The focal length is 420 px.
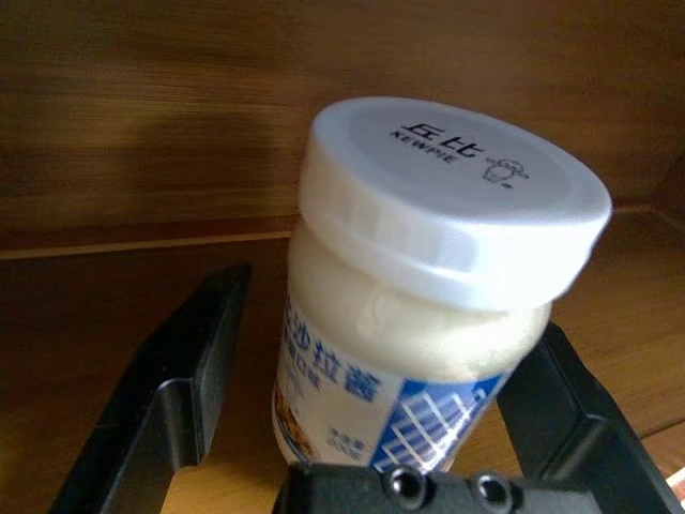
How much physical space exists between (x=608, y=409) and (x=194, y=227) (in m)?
0.165

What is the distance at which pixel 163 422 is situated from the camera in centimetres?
7.0

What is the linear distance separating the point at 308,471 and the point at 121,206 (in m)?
0.152

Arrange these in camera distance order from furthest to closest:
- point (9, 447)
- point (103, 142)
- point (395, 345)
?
point (103, 142) > point (9, 447) > point (395, 345)

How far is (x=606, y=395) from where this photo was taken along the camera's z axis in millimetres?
76

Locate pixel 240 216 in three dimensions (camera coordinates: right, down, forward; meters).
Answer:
(-0.047, -0.019, 0.196)

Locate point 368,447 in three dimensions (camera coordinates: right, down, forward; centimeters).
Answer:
(0.6, 4.1, 8.9)

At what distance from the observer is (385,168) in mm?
65

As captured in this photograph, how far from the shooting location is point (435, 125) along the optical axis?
8.6cm

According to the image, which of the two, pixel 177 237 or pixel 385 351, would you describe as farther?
pixel 177 237

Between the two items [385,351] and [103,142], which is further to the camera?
[103,142]

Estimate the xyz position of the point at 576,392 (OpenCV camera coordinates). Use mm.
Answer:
(42, 25, 75)

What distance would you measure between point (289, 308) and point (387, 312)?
0.025 metres

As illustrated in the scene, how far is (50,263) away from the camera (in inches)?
6.31

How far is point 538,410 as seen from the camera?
8.3 cm

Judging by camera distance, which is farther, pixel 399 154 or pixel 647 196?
pixel 647 196

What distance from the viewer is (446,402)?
0.081 m

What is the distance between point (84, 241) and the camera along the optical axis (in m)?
0.170

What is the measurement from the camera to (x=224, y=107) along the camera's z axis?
15.9cm

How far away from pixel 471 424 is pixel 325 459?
0.109ft

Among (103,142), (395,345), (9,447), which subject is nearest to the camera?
(395,345)

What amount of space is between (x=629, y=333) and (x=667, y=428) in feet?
0.164

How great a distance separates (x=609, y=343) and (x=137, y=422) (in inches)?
7.48
